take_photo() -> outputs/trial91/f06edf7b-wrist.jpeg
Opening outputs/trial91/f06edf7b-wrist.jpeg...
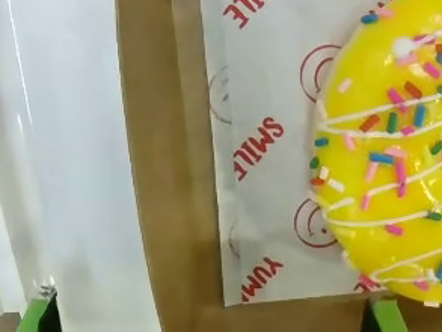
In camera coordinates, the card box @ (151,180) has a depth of 13.7 cm.
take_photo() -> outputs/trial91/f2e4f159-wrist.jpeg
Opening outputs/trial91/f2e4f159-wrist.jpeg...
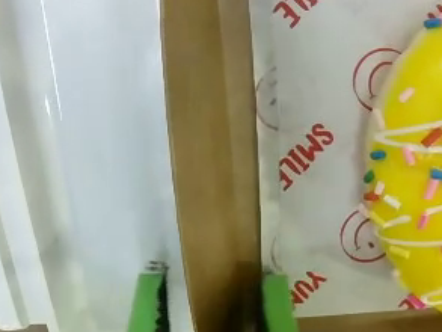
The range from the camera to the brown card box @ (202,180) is 13.2 cm.
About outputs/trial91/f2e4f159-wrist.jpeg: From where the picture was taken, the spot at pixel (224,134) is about 14.2 cm away.
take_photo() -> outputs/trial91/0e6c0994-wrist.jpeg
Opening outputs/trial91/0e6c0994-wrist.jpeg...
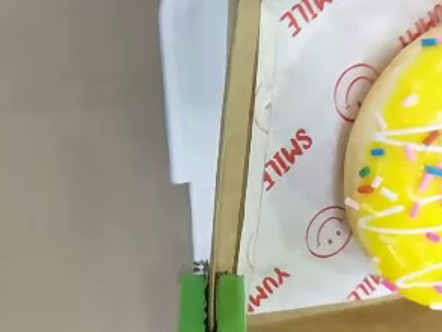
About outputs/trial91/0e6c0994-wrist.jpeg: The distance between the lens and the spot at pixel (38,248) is 48.0 cm.
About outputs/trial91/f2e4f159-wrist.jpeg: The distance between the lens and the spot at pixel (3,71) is 12.9 cm.
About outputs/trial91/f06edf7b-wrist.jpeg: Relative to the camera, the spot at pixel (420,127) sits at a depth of 12.7 cm.
